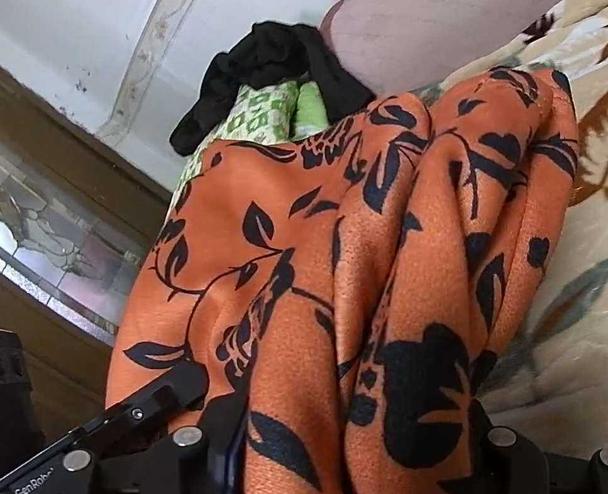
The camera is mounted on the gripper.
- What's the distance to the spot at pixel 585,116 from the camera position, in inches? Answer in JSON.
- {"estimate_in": 10.3}
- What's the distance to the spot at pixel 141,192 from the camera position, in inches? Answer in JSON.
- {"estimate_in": 52.0}
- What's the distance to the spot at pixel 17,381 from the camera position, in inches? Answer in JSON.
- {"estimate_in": 7.7}
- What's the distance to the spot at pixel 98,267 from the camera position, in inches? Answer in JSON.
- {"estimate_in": 45.3}
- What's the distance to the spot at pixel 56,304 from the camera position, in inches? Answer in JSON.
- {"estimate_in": 40.4}
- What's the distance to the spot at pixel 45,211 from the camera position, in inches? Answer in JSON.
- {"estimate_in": 42.5}
